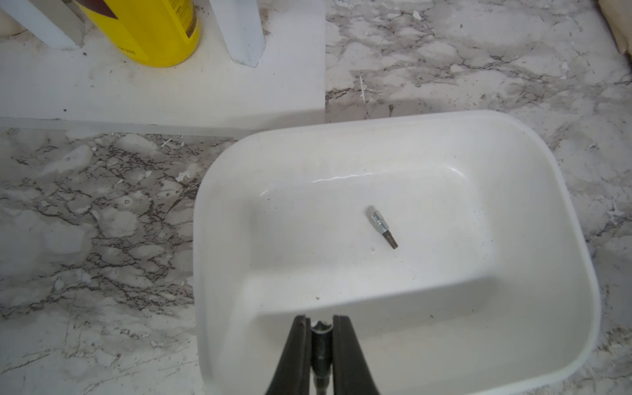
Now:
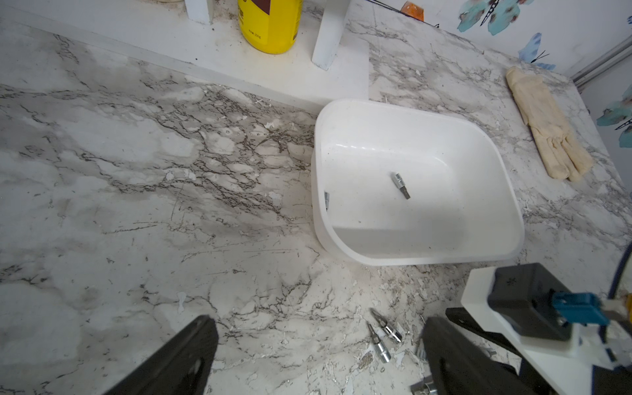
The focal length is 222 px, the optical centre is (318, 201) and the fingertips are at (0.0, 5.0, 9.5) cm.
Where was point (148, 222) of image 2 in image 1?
[39, 351]
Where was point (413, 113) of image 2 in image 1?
[379, 126]
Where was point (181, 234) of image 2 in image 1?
[79, 360]
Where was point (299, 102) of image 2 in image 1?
[218, 131]
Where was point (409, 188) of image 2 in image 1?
[396, 230]
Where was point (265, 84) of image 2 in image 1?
[163, 120]
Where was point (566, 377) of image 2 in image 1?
out of view
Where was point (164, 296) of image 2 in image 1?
out of view
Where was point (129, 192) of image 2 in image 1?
[14, 317]
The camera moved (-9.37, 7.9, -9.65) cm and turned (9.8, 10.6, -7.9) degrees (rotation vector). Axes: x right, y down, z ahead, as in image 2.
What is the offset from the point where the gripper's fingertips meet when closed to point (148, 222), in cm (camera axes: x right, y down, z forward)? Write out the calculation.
Match in image 1: (39, 351)
Lens distortion: small
Without the rotation = (39, 351) rotated by (-9.8, -10.6, 7.9) degrees = (-209, 421)
Parallax in x = -209 - 148 = -357 px
Pixels from centre = -209 - 318 = -527 px
Depth = (focal length * move right - pixels from centre * move ahead) / parallax = (222 * (-9.37) - (-527) * (-9.65)) / (-357) = (-2080.14 - 5085.55) / (-357) = -7165.69 / (-357) = 20.1 cm
Right of the camera = (x - centre x) * depth / focal length = (148 - 318) * 20.1 / 222 = -15.4 cm
Down from the camera = (y - centre y) * depth / focal length = (222 - 201) * 20.1 / 222 = 1.9 cm
From the fingertips = (right, down, depth) - fingertips = (-15.4, 1.9, 20.1) - (0.0, 5.0, 9.5) = (-15.4, -3.1, 10.6) cm
If I closed now, would that point be between the fingertips? no
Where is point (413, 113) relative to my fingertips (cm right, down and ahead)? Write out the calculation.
Match in image 1: (379, 126)
Lens distortion: small
Without the rotation = (379, 126) rotated by (-9.8, -10.6, 7.9) degrees = (341, 174)
Parallax in x = 341 - 413 = -72 px
Pixels from centre = 341 - 318 = 23 px
Depth = (focal length * move right - pixels from centre * move ahead) / parallax = (222 * (-9.37) - 23 * (-9.65)) / (-72) = (-2080.14 - (-221.95)) / (-72) = -1858.19 / (-72) = 25.8 cm
Right of the camera: about 11.1 cm
Down from the camera: about -9.6 cm
From the fingertips = (right, down, depth) - fingertips = (11.1, -9.6, 25.8) - (0.0, 5.0, 9.5) = (11.1, -14.6, 16.3) cm
If I closed now, would that point be between the fingertips? no
